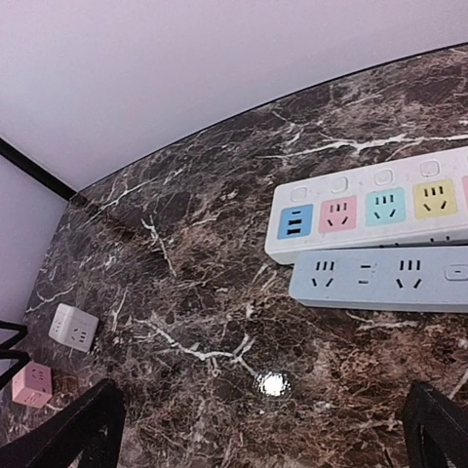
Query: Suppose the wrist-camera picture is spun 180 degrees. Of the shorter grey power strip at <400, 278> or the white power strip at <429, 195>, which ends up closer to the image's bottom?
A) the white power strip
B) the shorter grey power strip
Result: A
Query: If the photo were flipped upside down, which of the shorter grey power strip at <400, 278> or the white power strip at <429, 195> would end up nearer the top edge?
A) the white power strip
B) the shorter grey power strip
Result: B
